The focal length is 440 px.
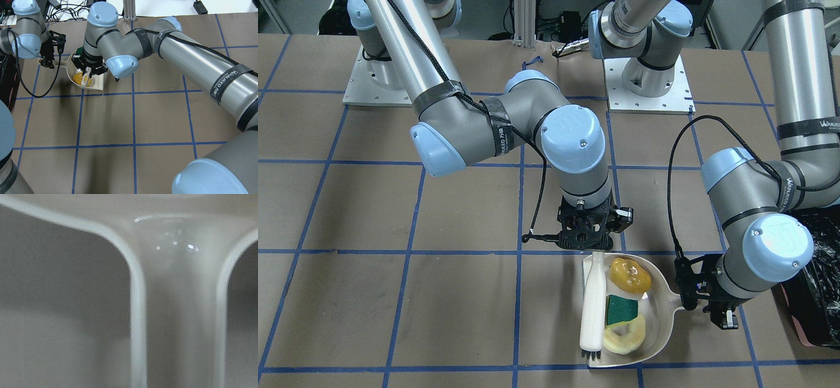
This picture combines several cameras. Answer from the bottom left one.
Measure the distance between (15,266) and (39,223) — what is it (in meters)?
0.02

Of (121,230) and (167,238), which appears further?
(167,238)

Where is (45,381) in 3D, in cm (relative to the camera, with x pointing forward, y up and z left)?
(22.4, -4.6, 4.3)

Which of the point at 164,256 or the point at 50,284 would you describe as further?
the point at 50,284

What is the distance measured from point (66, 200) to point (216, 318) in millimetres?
72

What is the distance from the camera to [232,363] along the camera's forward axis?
22.1 centimetres

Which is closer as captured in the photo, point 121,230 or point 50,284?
point 121,230

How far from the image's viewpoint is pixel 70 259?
0.20m

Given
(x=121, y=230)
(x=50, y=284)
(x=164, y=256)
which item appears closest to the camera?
(x=121, y=230)

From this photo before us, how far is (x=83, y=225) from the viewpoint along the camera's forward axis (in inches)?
5.08

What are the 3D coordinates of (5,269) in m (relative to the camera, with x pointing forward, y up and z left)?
(0.207, 0.010, 0.058)

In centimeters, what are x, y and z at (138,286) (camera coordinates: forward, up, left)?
(13.1, 0.1, -0.3)

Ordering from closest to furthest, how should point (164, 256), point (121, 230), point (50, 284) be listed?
point (121, 230) → point (164, 256) → point (50, 284)

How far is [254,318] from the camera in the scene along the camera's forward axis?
8.39 inches

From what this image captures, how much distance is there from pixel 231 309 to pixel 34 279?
0.10 m

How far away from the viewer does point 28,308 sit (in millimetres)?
213

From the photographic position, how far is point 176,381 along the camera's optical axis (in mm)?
151

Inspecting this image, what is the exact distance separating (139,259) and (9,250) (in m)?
0.08

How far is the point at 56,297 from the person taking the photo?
21.1 cm

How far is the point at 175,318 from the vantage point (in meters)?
0.15

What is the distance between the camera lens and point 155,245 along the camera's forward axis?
5.99 inches

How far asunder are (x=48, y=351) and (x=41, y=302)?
26mm

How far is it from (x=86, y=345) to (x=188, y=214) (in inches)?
3.63
